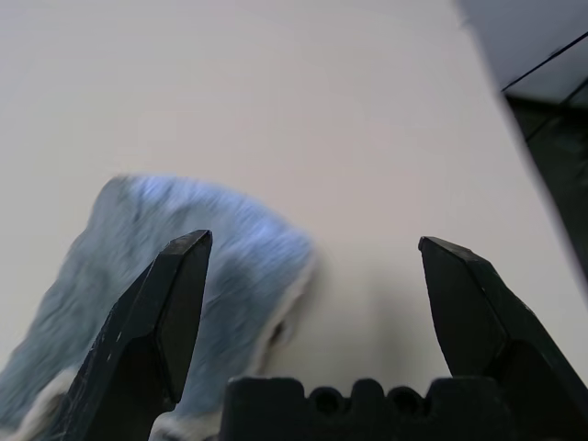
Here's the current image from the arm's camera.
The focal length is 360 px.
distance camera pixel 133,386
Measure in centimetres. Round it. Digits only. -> 7
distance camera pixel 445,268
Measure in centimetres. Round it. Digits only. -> 11
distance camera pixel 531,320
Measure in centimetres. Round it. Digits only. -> 8
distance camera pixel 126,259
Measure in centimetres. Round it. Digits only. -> 18
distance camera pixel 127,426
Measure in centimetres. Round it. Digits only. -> 7
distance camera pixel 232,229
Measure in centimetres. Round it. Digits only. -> 19
